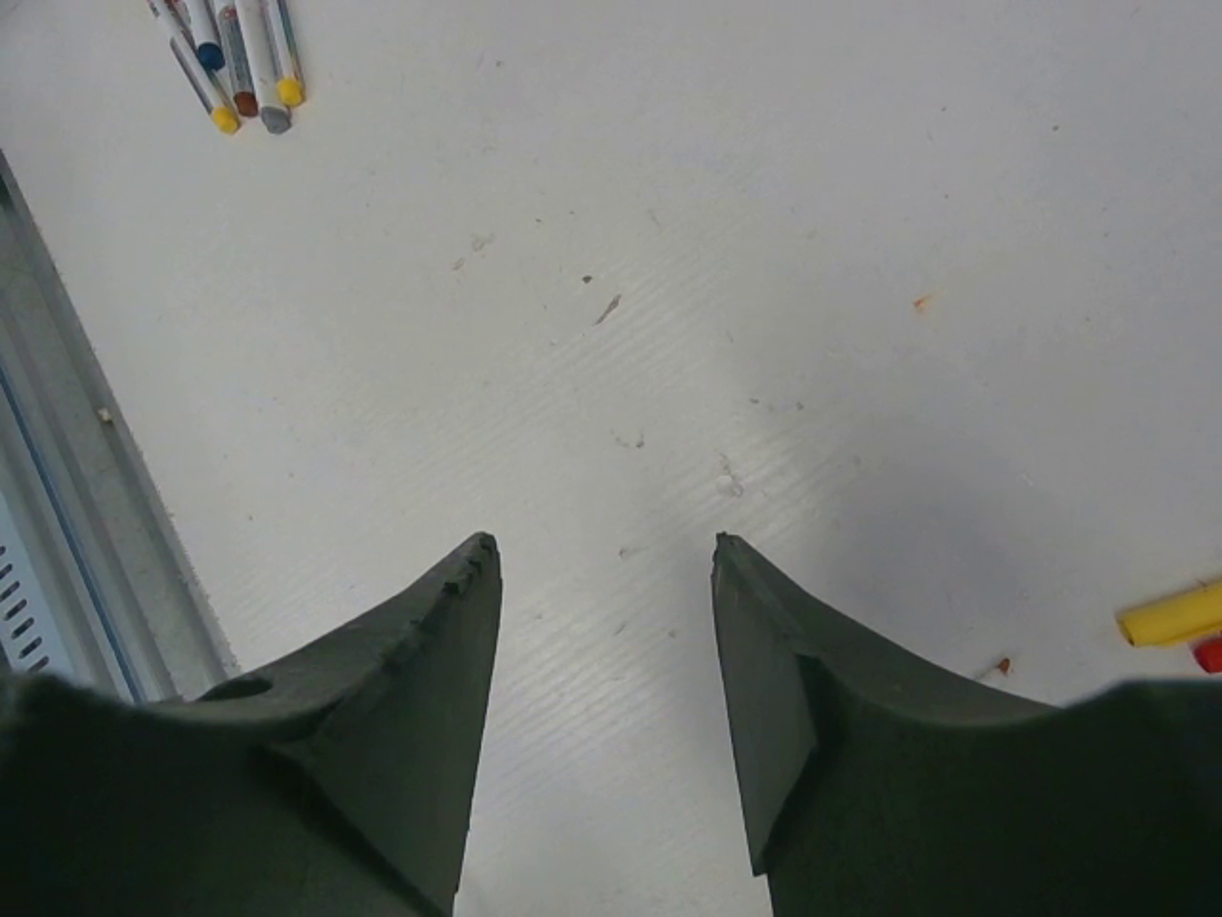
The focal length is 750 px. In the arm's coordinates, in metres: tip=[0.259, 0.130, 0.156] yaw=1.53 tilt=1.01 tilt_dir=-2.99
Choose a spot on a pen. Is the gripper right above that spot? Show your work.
Pen: pixel (210, 94)
Spot straight below the gripper: (712, 545)
Gap right in the image ≈ -0.241 m
Gap up in the image ≈ 0.215 m
Image right, in the arm's axes = (cos(yaw), sin(yaw)) = (cos(1.53), sin(1.53)) = (0.041, 0.999)
Image up, in the arm's axes = (-sin(yaw), cos(yaw)) = (-0.999, 0.041)
Move = gap right × image right + gap up × image up = -0.241 × (0.041, 0.999) + 0.215 × (-0.999, 0.041) = (-0.225, -0.232) m
Target = tip + move = (0.259, 0.130) + (-0.225, -0.232) = (0.034, -0.102) m
Distance to move = √((-0.225)² + (-0.232)²) = 0.323 m
Lined up (within 0.02 m)? 0.323 ≥ 0.02, so no
